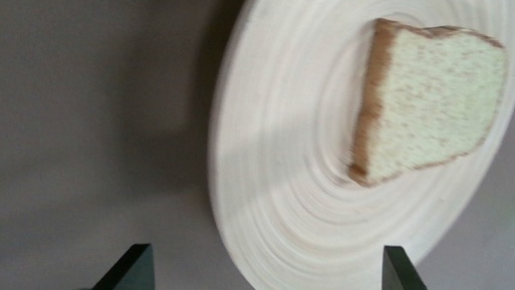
end effector lateral offset to the bread at [435, 102]: right by 11.9 centimetres
distance from fingertips to the plate at [299, 179]: 9.9 centimetres
the bread at [435, 102] distance to camera: 29.5 centimetres
